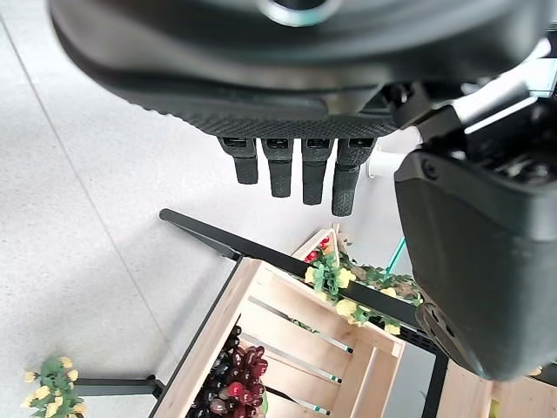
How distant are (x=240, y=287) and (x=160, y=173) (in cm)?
38.8

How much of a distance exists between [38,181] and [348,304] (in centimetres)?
57.8

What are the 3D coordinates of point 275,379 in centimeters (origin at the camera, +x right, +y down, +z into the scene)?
(-3.4, 31.3, 51.2)

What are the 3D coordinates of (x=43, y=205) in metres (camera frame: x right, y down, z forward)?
(-0.456, -0.020, 0.482)

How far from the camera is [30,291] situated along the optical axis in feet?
1.603

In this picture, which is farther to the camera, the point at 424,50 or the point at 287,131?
the point at 287,131

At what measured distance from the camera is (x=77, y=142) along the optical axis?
1.639 ft

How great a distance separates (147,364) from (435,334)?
2.856 ft

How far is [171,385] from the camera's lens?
40.2cm

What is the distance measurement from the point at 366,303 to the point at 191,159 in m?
0.564

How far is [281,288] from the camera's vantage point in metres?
0.460

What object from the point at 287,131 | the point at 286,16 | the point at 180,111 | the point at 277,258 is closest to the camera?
the point at 286,16

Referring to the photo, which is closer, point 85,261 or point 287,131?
point 287,131

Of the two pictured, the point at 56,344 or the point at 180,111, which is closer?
the point at 180,111

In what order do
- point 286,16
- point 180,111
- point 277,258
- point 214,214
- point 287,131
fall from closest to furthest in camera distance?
point 286,16 → point 180,111 → point 287,131 → point 277,258 → point 214,214

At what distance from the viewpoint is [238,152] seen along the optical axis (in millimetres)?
130

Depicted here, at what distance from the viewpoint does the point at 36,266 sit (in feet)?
1.608

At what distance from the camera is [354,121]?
0.253 ft

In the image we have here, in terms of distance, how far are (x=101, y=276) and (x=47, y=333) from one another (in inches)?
5.44

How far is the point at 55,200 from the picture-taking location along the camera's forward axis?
493 mm

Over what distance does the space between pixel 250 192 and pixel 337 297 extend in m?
0.583

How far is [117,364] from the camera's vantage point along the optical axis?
0.659 meters

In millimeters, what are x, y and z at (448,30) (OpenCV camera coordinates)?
(22, -27, 38)
